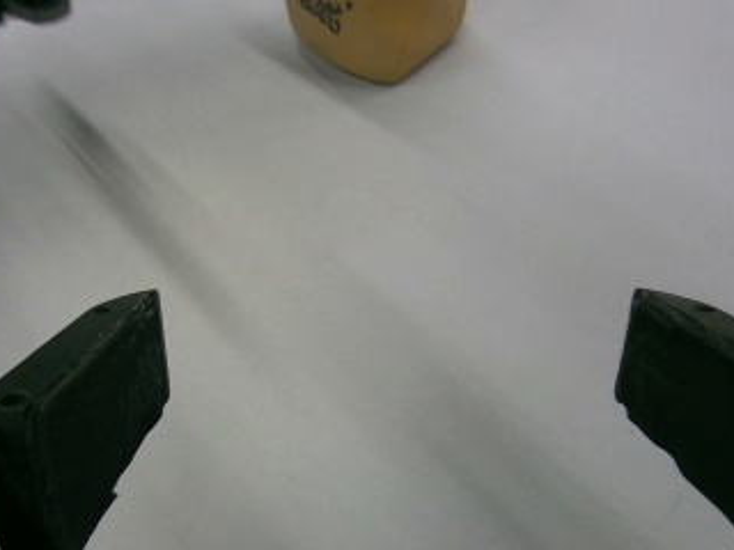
From this vantage point, how far off is the point at <462, 53>? (in centimetres) Reply in plain English.
Answer:
Somewhere near 23.6 centimeters.
Give me the range from the camera to the point at <586, 145>. (in centimetres) Reply in plain English.
Answer:
Approximately 20.2 centimeters.
The point at <714, 81> or the point at <583, 491>: which one is farther away from the camera? Reply in plain English.
Answer:
My answer is the point at <714, 81>.
Is the point at <615, 182> nearer the camera than the point at <287, 101>, or is it the reverse? Reply in plain English.
Answer:
That would be the point at <615, 182>.
How far apart, point to point, are the point at <615, 182> and the point at <586, 145>? (in centimetres) Reply in plain English.
Answer:
Just about 2.0 centimeters.
need distance the point at <462, 53> to the point at <287, 101>
(in centimetres) Reply in plain English.
Answer:
~8.5 centimeters
